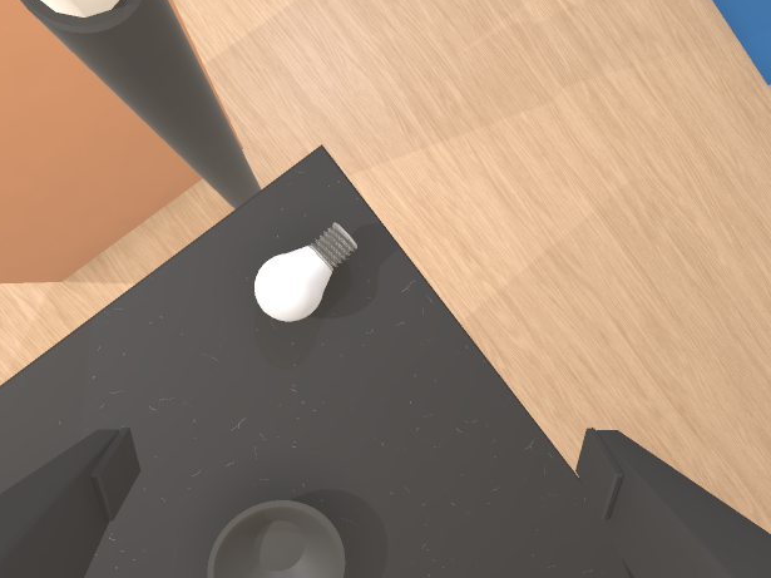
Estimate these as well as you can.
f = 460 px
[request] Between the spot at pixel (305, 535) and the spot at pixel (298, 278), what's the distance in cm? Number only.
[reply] 20.2
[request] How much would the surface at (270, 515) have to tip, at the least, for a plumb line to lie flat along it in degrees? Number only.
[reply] 45
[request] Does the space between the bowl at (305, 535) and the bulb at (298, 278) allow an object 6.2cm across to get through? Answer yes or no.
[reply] Yes.
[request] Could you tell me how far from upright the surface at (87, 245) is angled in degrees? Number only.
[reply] 0
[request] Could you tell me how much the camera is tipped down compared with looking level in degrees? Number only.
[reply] 80
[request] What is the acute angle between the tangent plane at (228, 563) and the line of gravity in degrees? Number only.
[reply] 42
